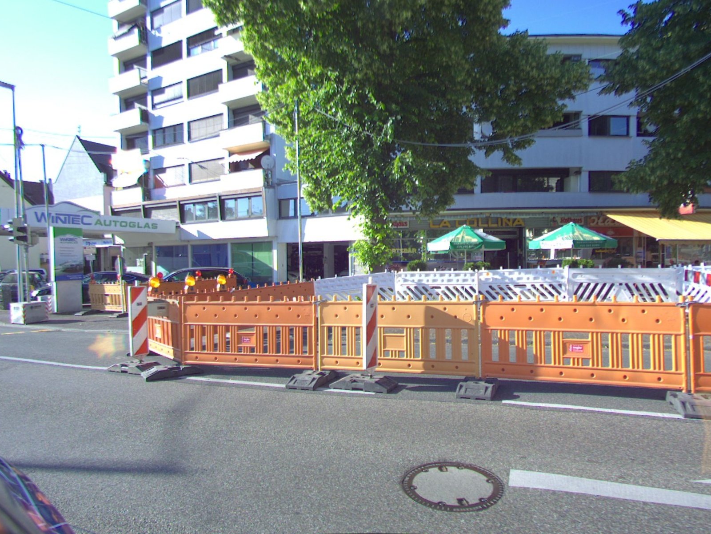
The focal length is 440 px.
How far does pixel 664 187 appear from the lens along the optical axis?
1119 centimetres

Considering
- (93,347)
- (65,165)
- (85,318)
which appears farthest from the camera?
(65,165)

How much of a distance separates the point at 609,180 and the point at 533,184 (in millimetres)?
3443

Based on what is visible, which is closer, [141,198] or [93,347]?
[93,347]

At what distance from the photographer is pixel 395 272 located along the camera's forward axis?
11.4 meters

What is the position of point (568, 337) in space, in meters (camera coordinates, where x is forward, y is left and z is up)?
(5.02, -2.46, -0.79)

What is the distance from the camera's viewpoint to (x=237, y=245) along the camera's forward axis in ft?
89.8

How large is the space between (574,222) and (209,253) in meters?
21.4

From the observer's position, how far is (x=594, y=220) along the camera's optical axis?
20.9m

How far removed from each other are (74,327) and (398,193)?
33.7ft

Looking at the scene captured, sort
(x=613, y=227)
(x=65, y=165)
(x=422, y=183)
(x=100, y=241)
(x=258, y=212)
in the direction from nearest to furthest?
(x=422, y=183) → (x=613, y=227) → (x=258, y=212) → (x=100, y=241) → (x=65, y=165)

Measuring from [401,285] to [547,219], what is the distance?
42.3ft

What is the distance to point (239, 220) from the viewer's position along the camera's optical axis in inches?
1037

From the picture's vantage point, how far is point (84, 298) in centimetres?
1796

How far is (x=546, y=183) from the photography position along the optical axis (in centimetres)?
2262

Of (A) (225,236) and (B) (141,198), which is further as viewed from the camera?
(B) (141,198)

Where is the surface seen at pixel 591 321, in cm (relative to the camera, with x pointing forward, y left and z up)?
(488, -266, -59)

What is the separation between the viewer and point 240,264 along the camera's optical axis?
89.3 ft

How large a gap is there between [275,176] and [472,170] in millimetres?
15202

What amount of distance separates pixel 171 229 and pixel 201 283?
13.9m

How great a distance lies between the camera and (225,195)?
26.6 m

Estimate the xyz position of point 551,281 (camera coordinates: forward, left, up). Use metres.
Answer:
(10.30, -4.64, -0.34)

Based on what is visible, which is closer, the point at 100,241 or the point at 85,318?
the point at 85,318
